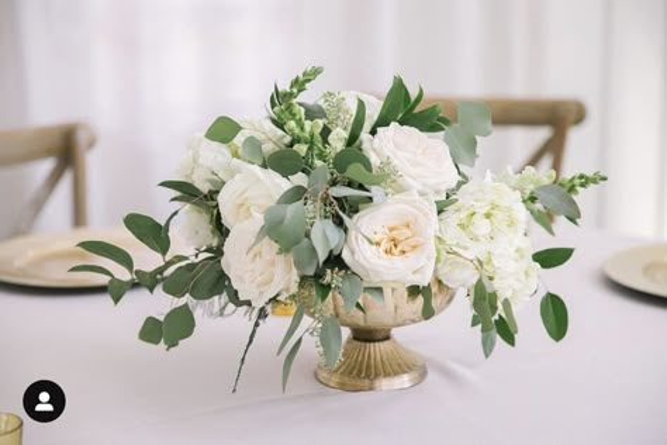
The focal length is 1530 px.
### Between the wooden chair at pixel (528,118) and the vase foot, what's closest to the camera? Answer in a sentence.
From the camera's viewpoint, the closer of the wooden chair at pixel (528,118) and the vase foot is the vase foot.

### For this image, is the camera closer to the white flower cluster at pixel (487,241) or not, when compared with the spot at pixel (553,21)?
yes

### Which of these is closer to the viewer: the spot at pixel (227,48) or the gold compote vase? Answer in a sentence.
Of the spot at pixel (227,48) and the gold compote vase, the shallower in depth is the gold compote vase.

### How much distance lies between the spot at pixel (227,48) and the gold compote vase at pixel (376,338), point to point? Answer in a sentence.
The segment joining the spot at pixel (227,48) and the gold compote vase at pixel (376,338) has a length of 5.9 feet.

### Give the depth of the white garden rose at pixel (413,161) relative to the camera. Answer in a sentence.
The white garden rose at pixel (413,161) is at a depth of 4.7 feet.

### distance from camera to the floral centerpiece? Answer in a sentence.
From where the picture was taken, the floral centerpiece is about 4.5 feet away.

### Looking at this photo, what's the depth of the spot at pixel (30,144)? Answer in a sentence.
The camera sees the spot at pixel (30,144) at a depth of 8.8 feet.

